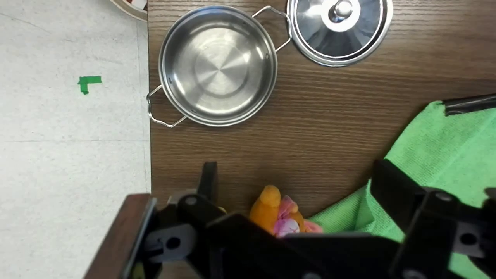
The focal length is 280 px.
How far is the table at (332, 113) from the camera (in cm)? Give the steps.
Actual size ≈ 15.7 cm
Opposite edges: (293, 45), (368, 177)
Size in pixels = √((368 − 293)² + (177 − 45)²) = 152 px
Distance = focal length × actual size / size in pixels = 280 × 15.7 / 152 = 28.9 cm
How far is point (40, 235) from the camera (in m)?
1.08
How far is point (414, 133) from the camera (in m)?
0.28
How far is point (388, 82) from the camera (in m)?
0.28
